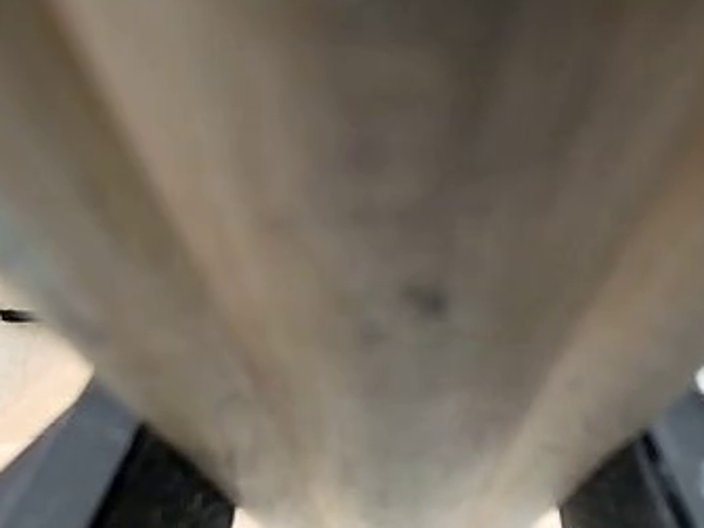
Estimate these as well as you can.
I want the one farther from the camera, point (53, 30) or point (147, 468). -> I think point (147, 468).
For this image, determine the depth of point (472, 1). -> It's about 3.5 cm away.
Need the closer of point (51, 66) and point (667, 468) to the camera. -> point (51, 66)
Find the distance between point (51, 66) and point (53, 30). -> Estimated: 0.2 cm.
What distance is point (652, 464) from the camera at? -> 6.1 cm.
Point (118, 160) — depth? -> I'd say 4.5 cm.
how far away is point (667, 468) from point (118, 160) -> It comes to 5.6 cm.
